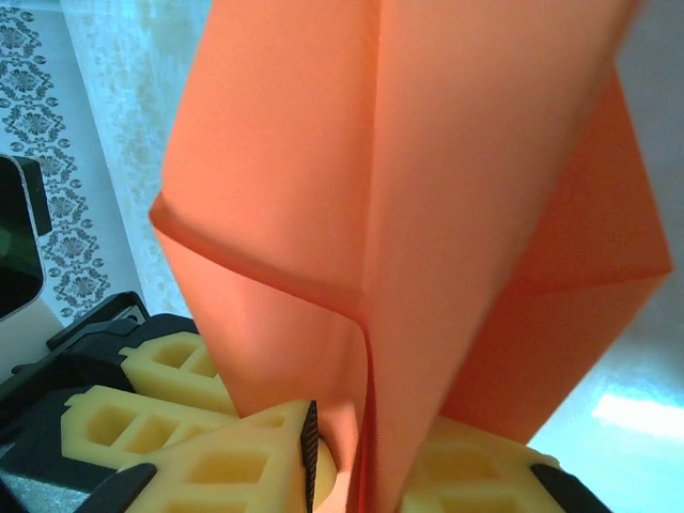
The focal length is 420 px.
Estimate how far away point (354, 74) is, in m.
0.07
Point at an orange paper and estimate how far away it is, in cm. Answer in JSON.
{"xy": [369, 152], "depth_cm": 7.5}
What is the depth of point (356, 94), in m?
0.07
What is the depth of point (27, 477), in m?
0.09
